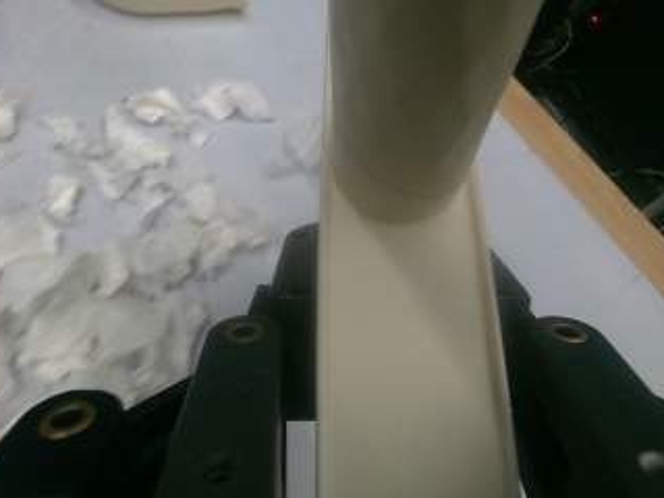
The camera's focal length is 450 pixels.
What's the length of the vector from the point at column 577, row 127 to the point at column 187, row 316 in cm? No need to be exact.
Answer: Approximately 186 centimetres
What's the distance to the point at column 187, row 316 from the camera position in cm? No need to be exact.
Answer: Approximately 20 centimetres
Let me know the depth of the point at column 380, row 243. I need it in cm. No need to be exact.
Answer: Approximately 8 centimetres
If you measured straight from the point at column 380, row 243 to the point at column 494, row 467 with a ruler, what would you get in cm? No need to be exact.
Answer: Approximately 4 centimetres
Give me the depth of the point at column 353, row 218. I need it in cm. No need to be exact.
Answer: Approximately 9 centimetres
At what distance from the camera does the point at column 577, row 127 appear in cm? No need to be exact.
Answer: Approximately 169 centimetres
The point at column 494, row 467 or the point at column 7, row 48, which one's closer?
Answer: The point at column 494, row 467
If I'm looking through this camera, how far away is the point at column 179, row 212 in cm? No need to be exact.
Answer: Approximately 22 centimetres
